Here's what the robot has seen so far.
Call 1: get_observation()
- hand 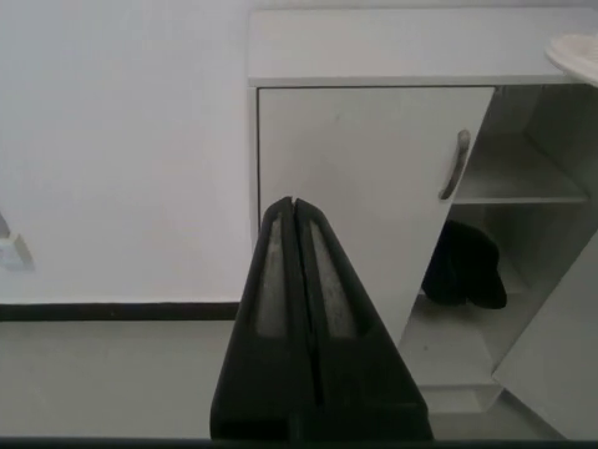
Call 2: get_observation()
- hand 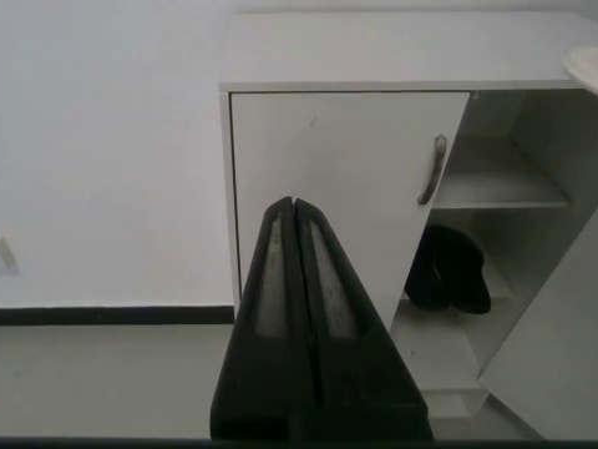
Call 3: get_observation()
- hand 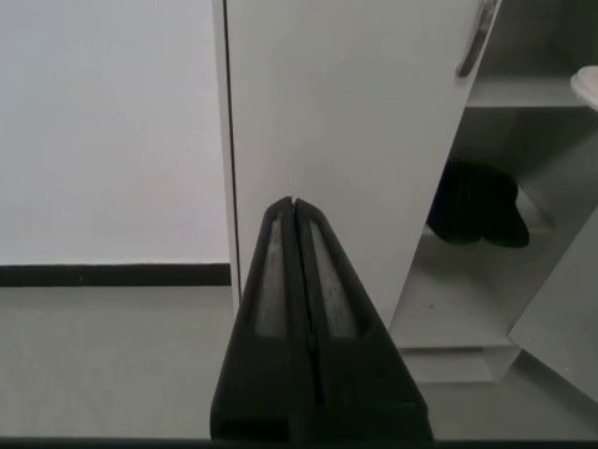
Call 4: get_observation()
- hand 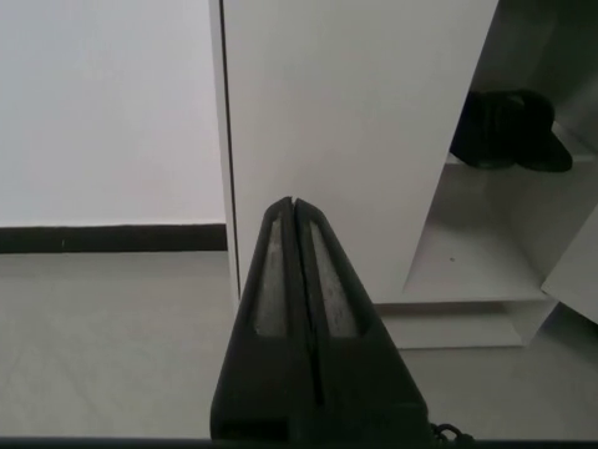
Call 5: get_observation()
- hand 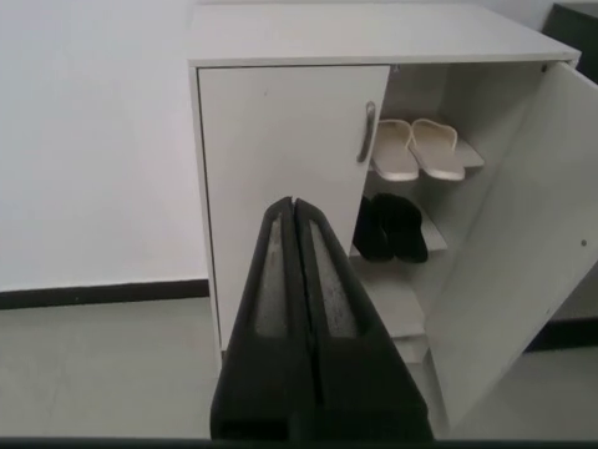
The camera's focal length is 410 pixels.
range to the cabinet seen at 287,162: 62.9 centimeters
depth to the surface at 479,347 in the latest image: 89.3 centimeters
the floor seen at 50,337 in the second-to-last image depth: 75.3 centimeters
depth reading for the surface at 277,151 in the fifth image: 61.1 centimeters
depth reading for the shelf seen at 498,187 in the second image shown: 70.3 centimeters
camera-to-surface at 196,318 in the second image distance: 112.3 centimeters
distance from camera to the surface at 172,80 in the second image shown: 70.8 centimeters
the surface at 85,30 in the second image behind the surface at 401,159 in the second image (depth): 14.5 centimeters
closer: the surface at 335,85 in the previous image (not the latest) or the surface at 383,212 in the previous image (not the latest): The surface at 335,85 in the previous image (not the latest)
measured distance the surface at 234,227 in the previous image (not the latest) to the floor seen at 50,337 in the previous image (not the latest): 50.5 centimeters
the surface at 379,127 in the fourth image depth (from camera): 47.5 centimeters
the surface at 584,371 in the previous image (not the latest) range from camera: 79.9 centimeters
